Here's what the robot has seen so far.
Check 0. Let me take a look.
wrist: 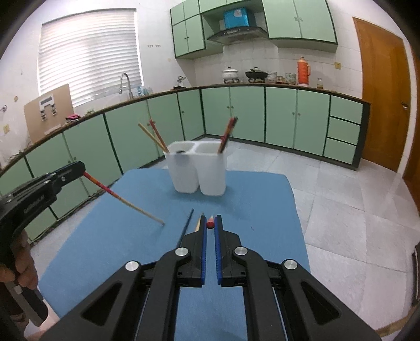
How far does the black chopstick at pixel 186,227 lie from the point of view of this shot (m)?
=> 0.33 m
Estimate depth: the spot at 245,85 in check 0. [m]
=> 1.63 m
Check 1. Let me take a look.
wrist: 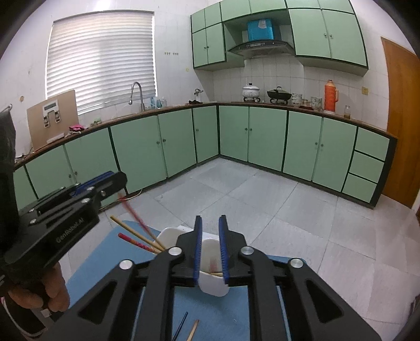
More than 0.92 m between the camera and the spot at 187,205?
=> yes
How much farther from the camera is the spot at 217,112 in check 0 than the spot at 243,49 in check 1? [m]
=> 0.64 m
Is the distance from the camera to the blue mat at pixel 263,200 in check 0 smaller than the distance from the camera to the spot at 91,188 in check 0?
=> yes
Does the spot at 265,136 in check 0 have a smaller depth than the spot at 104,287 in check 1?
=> no
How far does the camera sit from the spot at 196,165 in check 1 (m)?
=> 2.11 m
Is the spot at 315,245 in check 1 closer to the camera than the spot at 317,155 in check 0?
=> yes
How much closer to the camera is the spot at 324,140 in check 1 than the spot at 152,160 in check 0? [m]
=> 0.55 m
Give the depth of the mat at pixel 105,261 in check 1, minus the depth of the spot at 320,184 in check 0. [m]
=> -0.83 m
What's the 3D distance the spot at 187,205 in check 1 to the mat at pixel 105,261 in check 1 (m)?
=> 1.05 m
